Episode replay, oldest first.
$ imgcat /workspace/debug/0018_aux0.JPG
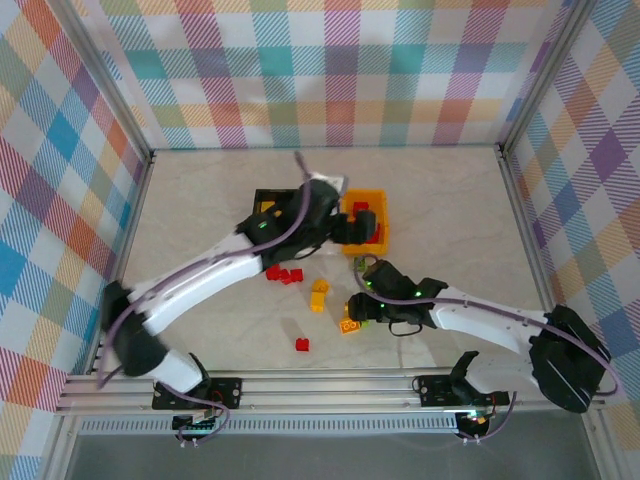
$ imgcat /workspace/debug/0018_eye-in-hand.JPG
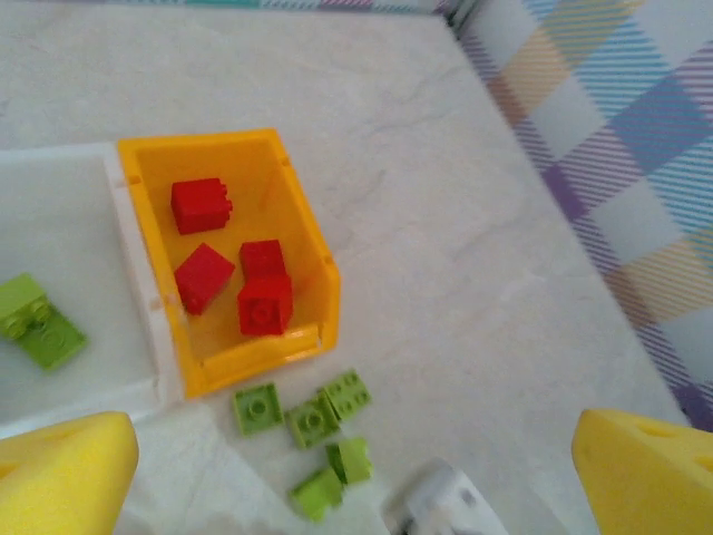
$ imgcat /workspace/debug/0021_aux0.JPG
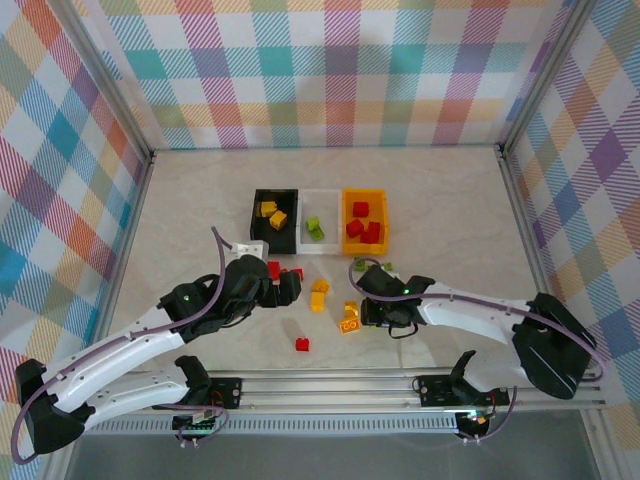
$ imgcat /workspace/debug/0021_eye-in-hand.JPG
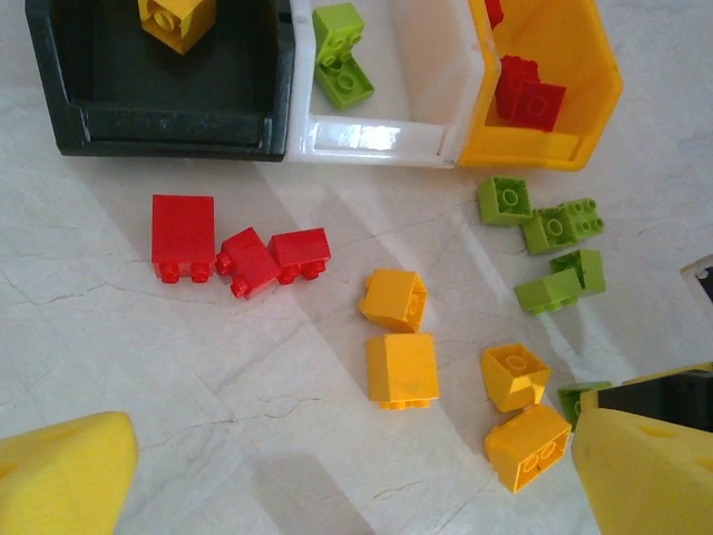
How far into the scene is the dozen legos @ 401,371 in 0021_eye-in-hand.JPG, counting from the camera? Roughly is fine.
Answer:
Approximately 10 inches.
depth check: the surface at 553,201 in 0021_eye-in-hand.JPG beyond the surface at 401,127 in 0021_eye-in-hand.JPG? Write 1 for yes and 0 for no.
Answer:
1
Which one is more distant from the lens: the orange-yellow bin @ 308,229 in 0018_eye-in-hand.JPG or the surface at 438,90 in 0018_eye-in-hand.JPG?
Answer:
The more distant is the surface at 438,90 in 0018_eye-in-hand.JPG.
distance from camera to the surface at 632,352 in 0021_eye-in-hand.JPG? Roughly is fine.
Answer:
Maybe 14 inches.
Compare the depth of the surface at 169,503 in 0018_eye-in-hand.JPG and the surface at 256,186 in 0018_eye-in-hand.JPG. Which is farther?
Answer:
I'd go with the surface at 256,186 in 0018_eye-in-hand.JPG.
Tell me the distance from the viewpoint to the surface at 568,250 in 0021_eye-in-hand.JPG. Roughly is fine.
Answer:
That's 14 inches.
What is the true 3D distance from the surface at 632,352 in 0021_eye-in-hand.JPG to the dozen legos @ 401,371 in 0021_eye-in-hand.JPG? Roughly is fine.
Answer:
Roughly 9 inches.
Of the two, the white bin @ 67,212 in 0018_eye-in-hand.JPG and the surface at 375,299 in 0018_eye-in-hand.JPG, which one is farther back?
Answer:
The surface at 375,299 in 0018_eye-in-hand.JPG is the farther one.
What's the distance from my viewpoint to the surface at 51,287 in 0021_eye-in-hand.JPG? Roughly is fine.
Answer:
Somewhere near 9 inches.
